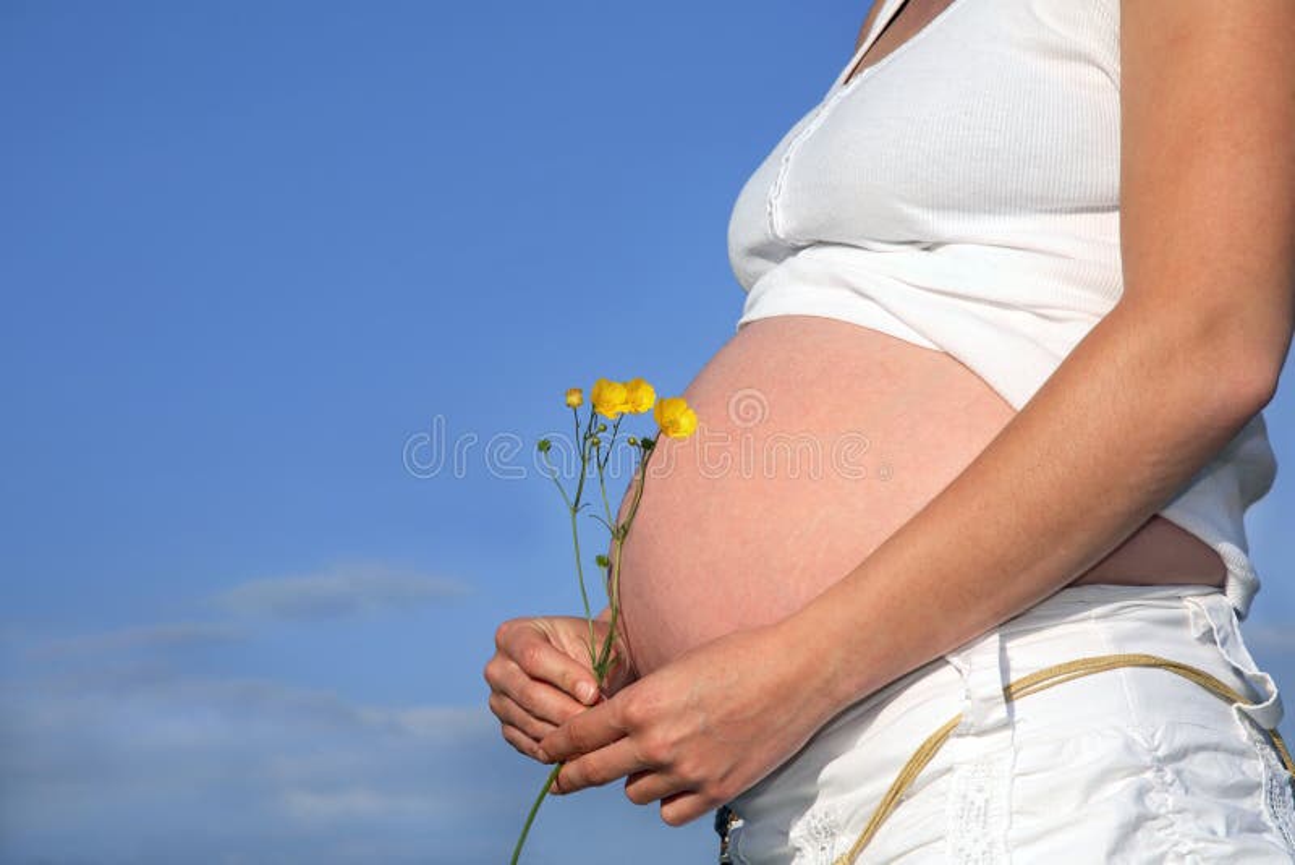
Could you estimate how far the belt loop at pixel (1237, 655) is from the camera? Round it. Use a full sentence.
The distance between the lens and the belt loop at pixel (1237, 655) is 37 inches.
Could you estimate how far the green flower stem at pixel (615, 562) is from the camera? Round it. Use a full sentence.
The distance between the lens and the green flower stem at pixel (615, 562) is 42 inches.
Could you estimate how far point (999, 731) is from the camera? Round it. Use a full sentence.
The distance between the lens and point (999, 731) is 35 inches.
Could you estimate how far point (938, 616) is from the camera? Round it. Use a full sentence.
The distance between the lens and point (938, 616) is 35 inches.
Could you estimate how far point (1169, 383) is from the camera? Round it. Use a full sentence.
The distance between the lens and point (1169, 383) is 34 inches.
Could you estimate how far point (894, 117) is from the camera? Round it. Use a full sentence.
The distance between the lens and point (894, 117) is 40 inches.
